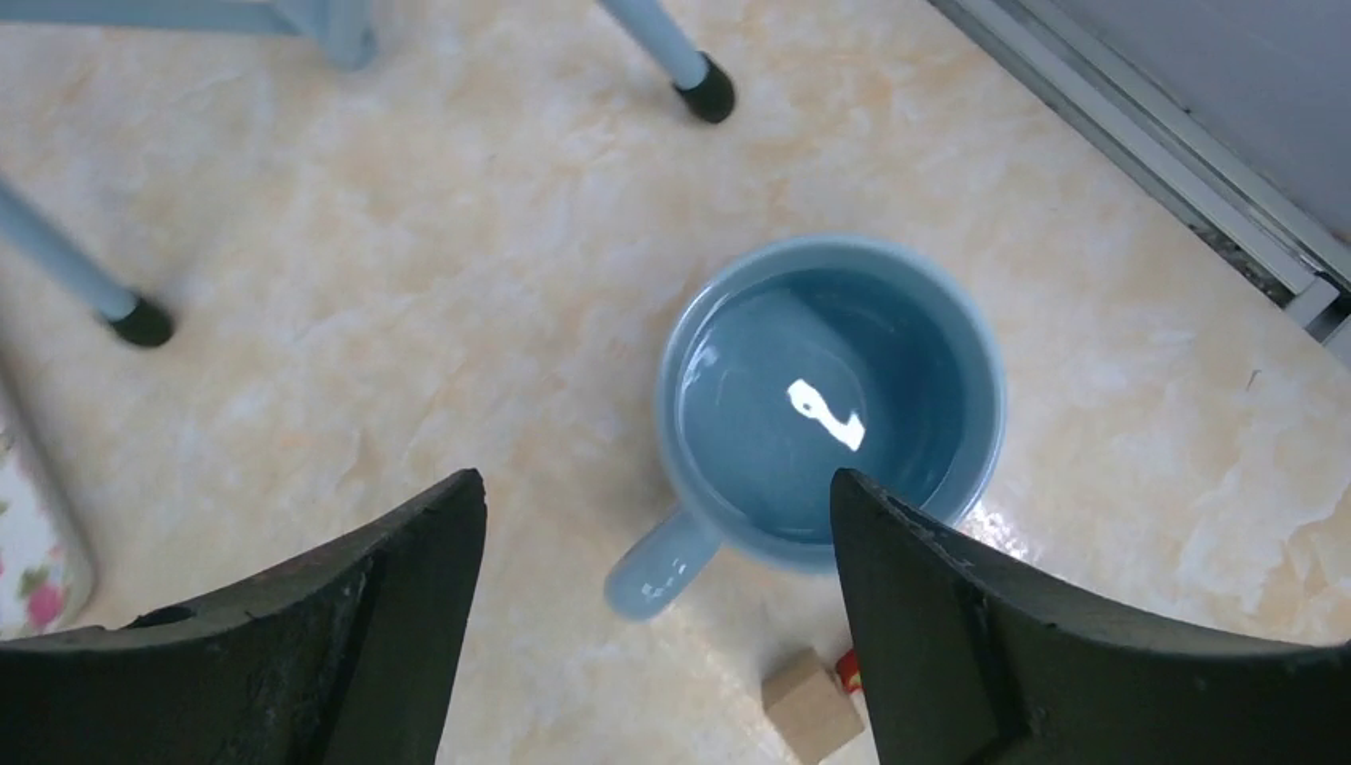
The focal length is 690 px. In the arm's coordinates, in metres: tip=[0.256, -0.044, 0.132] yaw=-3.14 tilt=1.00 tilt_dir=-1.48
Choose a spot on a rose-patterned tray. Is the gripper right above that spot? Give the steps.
Rose-patterned tray: pixel (43, 558)
Going straight down, the gripper lands at: (675, 480)
Gap right in the picture ≈ -0.273 m
Gap up in the picture ≈ -0.036 m
Picture right, in the arm's axes = (cos(yaw), sin(yaw)) = (cos(-3.14), sin(-3.14)) = (-1.000, -0.002)
Picture up, in the arm's axes = (-sin(yaw), cos(yaw)) = (0.002, -1.000)
Move = gap right × picture right + gap up × picture up = -0.273 × (-1.000, -0.002) + (-0.036) × (0.002, -1.000) = (0.273, 0.037) m
Goal = tip + move = (0.256, -0.044) + (0.273, 0.037) = (0.529, -0.007) m
Distance to move = √(0.273² + 0.037²) = 0.275 m
Lined up (within 0.02 m)? 0.275 ≥ 0.02, so no
